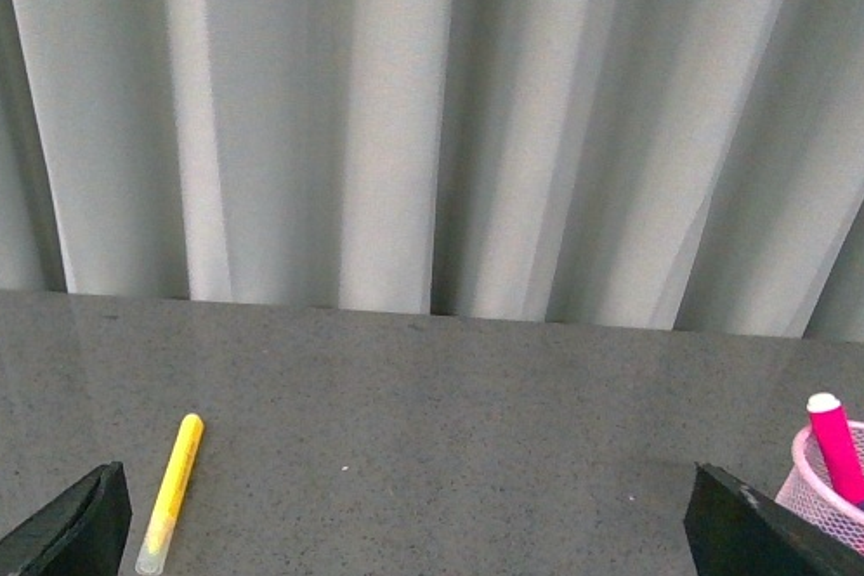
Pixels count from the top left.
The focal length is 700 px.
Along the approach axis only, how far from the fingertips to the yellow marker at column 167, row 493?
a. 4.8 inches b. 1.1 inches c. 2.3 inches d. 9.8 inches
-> d
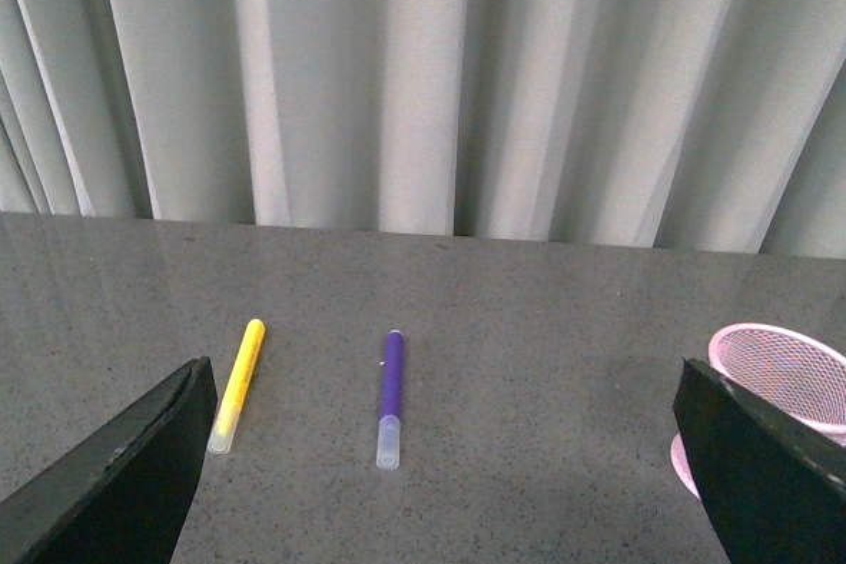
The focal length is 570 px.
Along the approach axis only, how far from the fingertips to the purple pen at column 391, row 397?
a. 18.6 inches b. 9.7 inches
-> b
